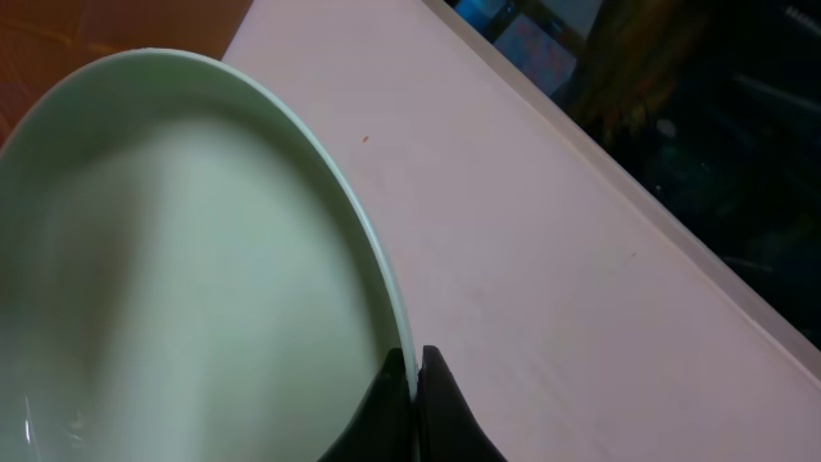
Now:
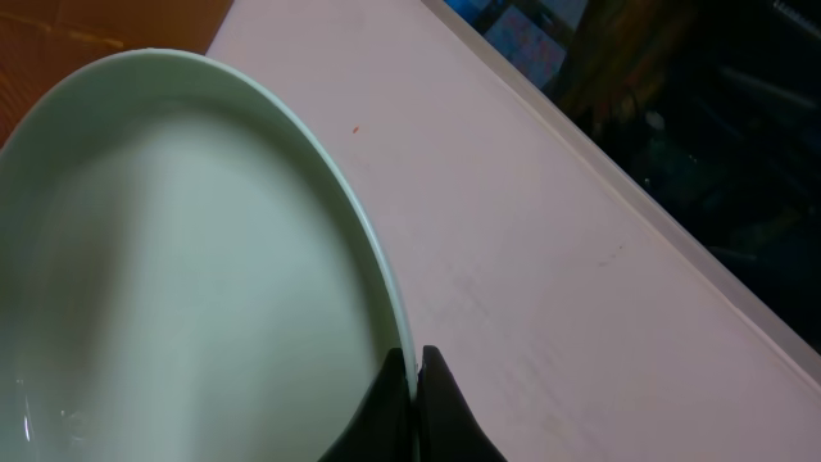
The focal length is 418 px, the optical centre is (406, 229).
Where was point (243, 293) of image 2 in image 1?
[253, 299]
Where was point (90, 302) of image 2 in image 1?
[109, 306]
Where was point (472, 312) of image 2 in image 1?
[480, 318]
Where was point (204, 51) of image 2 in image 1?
[216, 57]
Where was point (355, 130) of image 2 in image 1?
[365, 136]
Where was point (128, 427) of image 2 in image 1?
[144, 427]
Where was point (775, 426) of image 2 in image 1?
[788, 438]
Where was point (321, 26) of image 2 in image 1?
[332, 34]
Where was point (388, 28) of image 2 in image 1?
[397, 36]
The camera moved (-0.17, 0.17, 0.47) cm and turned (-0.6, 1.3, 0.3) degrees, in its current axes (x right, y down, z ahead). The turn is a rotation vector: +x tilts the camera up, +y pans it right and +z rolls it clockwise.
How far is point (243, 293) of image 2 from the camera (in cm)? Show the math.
Match in image 1: (253, 299)
Lens distortion: small
Without the rotation = (253, 299) rotated by (0.6, -1.3, -0.3) degrees = (243, 296)
Disparity in y = 296 − 293 = 3 px, too small to triangulate
Estimated depth ≈ 12.5 cm
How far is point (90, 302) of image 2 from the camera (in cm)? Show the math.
Match in image 1: (109, 306)
Lens distortion: small
Without the rotation = (109, 306) rotated by (0.6, -1.3, -0.3) degrees = (95, 304)
Disparity in x = 95 − 90 = 5 px, too small to triangulate
Estimated depth ≈ 14.8 cm
